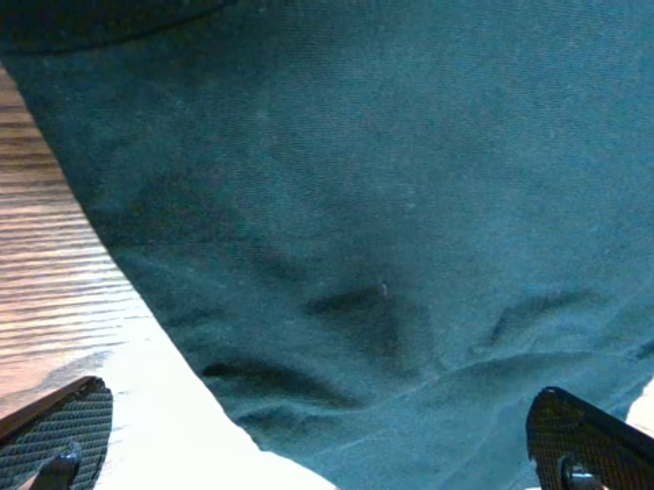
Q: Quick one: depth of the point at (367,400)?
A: 16.7 cm.
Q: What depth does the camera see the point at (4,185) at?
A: 11.0 cm.
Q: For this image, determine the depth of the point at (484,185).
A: 14.0 cm.
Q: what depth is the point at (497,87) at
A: 12.4 cm.
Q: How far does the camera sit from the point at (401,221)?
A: 14.1 cm.
